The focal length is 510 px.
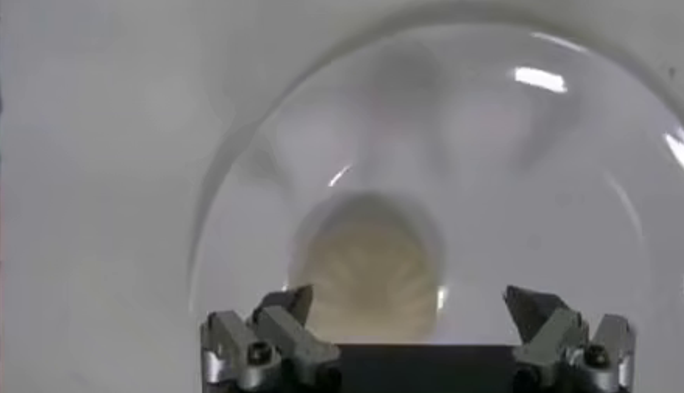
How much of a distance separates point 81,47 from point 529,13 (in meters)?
0.263

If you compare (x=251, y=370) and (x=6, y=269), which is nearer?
(x=251, y=370)

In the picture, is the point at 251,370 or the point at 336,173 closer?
the point at 251,370

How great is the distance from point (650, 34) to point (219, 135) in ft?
0.882

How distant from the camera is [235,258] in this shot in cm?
29.3

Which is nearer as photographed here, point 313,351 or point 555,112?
point 313,351

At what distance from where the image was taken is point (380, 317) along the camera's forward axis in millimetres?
290

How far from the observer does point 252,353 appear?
0.148 m

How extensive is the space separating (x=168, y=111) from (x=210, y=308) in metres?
0.115

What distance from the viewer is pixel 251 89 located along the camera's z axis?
0.299 meters

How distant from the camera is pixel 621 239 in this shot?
0.959 feet

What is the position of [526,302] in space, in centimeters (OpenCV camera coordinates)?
(7.3, 4.2, 19.6)

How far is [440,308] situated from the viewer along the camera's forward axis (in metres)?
0.298

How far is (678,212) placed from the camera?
28.2cm

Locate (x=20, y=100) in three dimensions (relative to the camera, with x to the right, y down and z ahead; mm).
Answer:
(-182, -55, 302)

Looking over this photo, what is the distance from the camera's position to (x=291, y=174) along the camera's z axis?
0.290 metres

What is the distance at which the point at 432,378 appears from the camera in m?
0.148

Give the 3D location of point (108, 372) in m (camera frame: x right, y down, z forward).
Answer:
(-0.132, 0.099, 0.304)

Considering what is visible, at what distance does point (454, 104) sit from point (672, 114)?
14.0 cm

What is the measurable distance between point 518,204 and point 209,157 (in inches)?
7.22

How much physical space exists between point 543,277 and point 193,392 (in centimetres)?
21.5
